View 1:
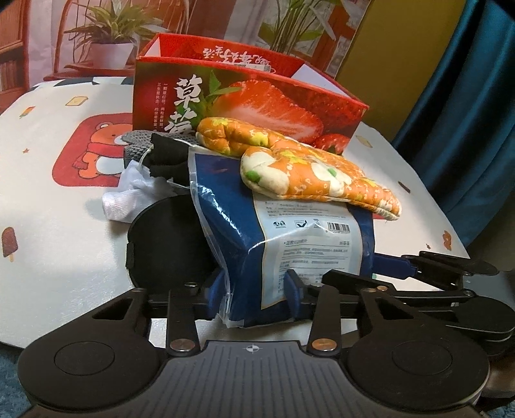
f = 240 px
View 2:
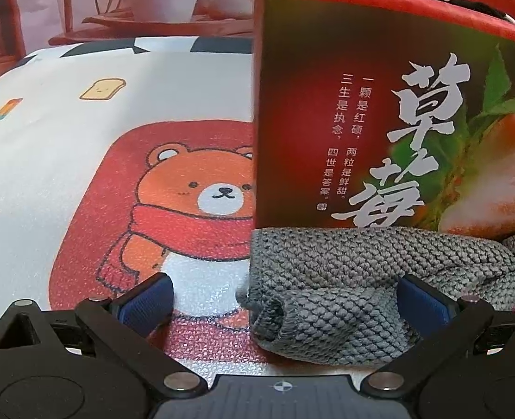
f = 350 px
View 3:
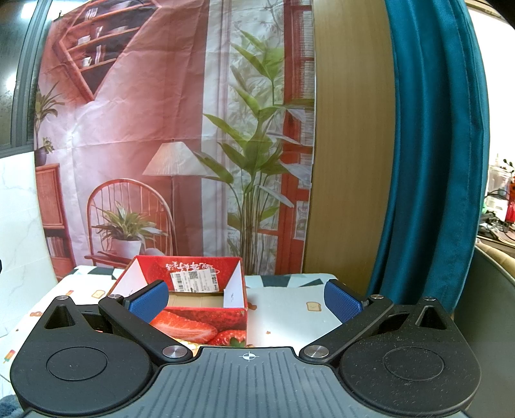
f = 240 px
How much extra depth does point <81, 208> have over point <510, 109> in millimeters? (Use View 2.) 85
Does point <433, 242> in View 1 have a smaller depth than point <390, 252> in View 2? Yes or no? No
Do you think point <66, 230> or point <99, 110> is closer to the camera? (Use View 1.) point <66, 230>
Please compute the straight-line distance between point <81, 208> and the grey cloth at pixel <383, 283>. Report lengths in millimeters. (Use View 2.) 168
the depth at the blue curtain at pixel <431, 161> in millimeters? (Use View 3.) 398
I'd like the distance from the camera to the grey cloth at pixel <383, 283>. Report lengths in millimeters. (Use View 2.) 131
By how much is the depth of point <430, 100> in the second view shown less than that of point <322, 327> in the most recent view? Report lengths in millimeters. 465
